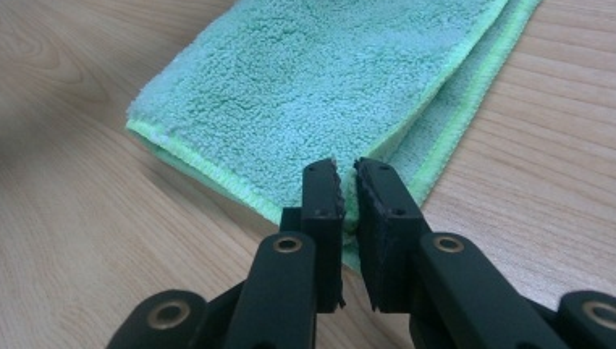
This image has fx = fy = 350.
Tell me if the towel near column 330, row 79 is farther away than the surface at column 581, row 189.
yes
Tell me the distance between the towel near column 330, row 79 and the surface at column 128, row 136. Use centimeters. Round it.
approx. 11 cm
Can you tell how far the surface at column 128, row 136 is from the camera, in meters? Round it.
approx. 0.18 m
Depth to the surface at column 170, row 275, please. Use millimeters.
approx. 127 mm
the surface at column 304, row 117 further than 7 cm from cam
yes
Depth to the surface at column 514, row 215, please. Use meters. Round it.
approx. 0.11 m
